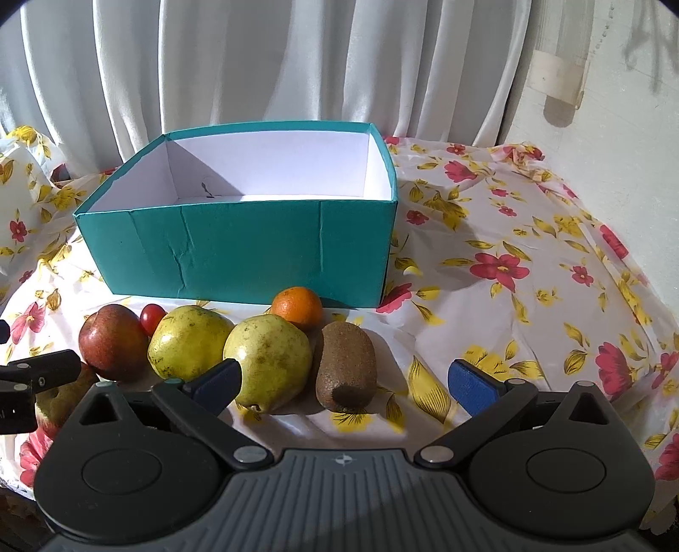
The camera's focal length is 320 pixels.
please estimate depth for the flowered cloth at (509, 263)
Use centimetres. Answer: 34.4 cm
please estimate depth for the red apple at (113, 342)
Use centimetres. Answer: 18.7 cm
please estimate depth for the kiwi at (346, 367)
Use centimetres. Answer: 20.3 cm
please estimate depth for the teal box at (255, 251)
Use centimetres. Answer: 23.4 cm
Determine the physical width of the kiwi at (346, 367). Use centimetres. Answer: 3.9 cm
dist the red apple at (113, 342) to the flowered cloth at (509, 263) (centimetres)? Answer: 41.0 cm
